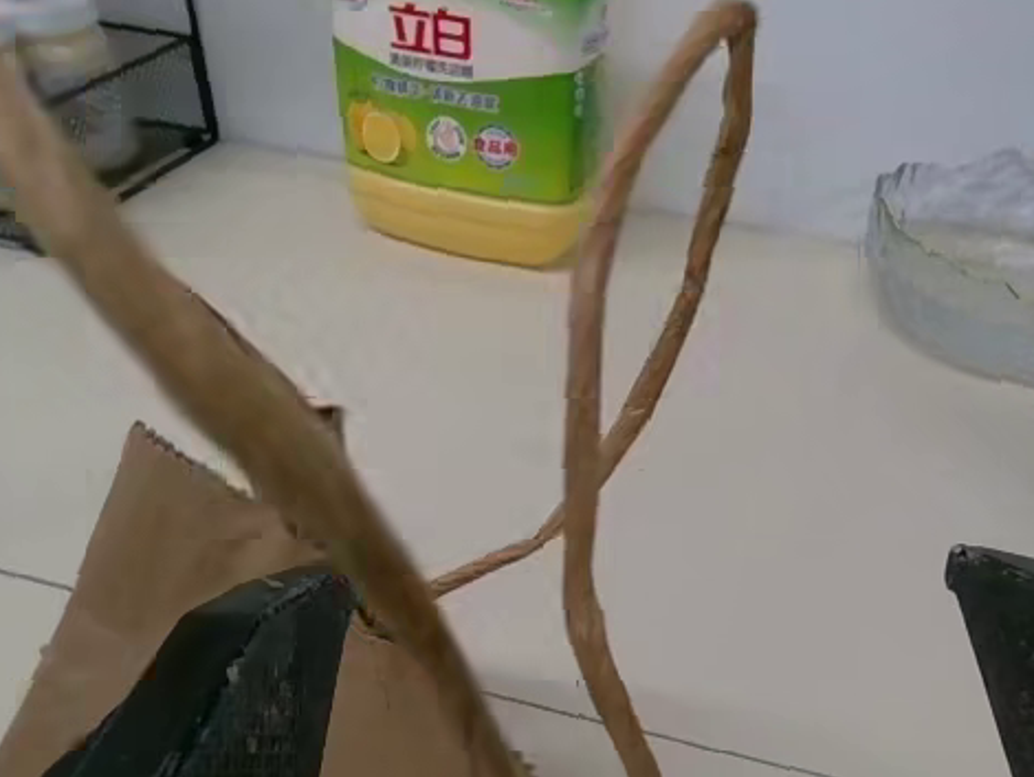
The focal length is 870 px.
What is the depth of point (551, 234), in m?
0.47
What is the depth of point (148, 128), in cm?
58.5
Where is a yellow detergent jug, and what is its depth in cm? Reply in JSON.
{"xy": [469, 73], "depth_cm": 42.3}
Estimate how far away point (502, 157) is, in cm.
44.6
